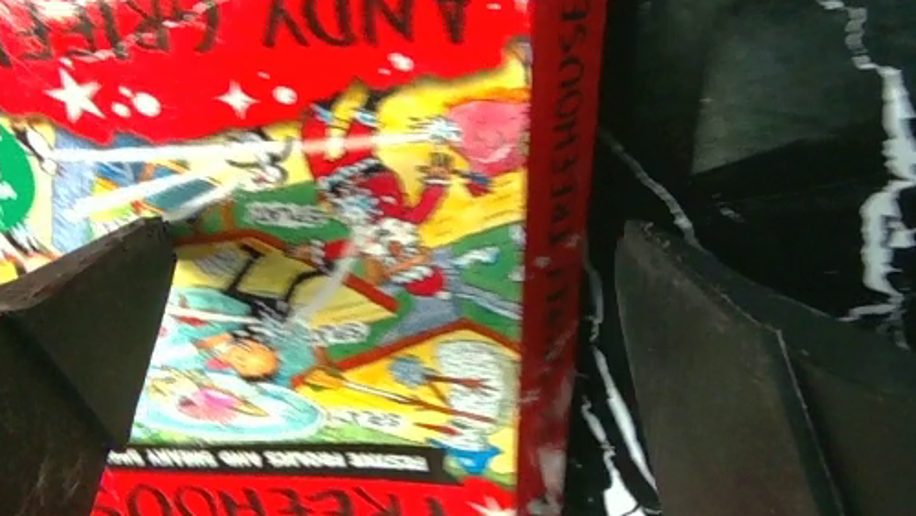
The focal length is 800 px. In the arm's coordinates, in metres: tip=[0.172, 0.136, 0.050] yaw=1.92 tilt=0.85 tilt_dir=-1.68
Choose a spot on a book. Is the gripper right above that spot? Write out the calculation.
Book: at (208, 4)
Spot straight below the gripper: (387, 236)
Error right in the picture ≈ -0.017 m
Error up in the picture ≈ 0.047 m
Picture right, in the arm's axes = (cos(yaw), sin(yaw)) = (cos(1.92), sin(1.92)) = (-0.342, 0.940)
Picture up, in the arm's axes = (-sin(yaw), cos(yaw)) = (-0.940, -0.342)
Move = error right * picture right + error up * picture up = -0.017 * (-0.342, 0.940) + 0.047 * (-0.940, -0.342) = (-0.038, -0.032) m
New position = tip + move = (0.172, 0.136) + (-0.038, -0.032) = (0.134, 0.104) m
Distance to move = sqrt((-0.038)^2 + (-0.032)^2) = 0.050 m
Lined up (within 0.02 m)? 0.050 >= 0.02, so no
